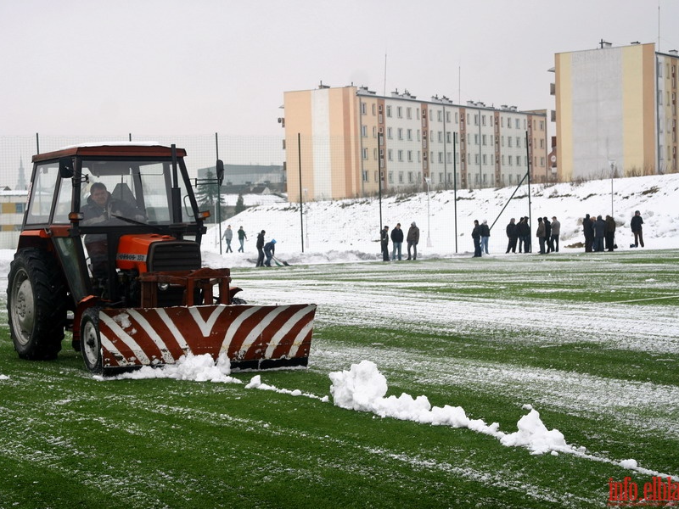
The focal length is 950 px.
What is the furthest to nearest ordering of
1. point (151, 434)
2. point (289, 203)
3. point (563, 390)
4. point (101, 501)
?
point (289, 203), point (563, 390), point (151, 434), point (101, 501)

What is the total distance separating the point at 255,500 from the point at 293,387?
133 inches

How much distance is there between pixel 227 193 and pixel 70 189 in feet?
103

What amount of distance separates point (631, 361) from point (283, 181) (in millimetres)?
34280

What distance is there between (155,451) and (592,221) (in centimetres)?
3448

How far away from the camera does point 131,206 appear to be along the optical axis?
33.4 ft

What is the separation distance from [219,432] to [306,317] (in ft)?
9.80

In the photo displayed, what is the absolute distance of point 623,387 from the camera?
26.8ft

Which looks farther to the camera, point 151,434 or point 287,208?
point 287,208

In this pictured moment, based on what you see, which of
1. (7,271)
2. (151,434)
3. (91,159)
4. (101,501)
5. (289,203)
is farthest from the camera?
(289,203)

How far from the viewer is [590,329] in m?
12.1

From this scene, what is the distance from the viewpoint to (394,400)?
716cm

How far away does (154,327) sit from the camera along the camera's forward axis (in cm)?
883

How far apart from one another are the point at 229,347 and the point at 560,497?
4731 millimetres

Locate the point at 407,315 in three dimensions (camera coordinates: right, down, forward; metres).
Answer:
(1.03, 0.92, 14.45)

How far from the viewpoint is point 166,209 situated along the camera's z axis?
1035cm

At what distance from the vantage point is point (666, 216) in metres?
46.4

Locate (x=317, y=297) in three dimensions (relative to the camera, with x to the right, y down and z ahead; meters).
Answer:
(-0.43, 0.83, 18.42)

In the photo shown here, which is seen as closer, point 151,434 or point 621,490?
point 621,490

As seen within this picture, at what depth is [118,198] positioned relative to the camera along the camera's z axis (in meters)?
10.1

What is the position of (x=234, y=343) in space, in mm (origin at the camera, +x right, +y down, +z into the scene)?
(-1005, 850, 9150)

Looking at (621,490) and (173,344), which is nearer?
(621,490)

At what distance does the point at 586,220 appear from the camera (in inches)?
1502
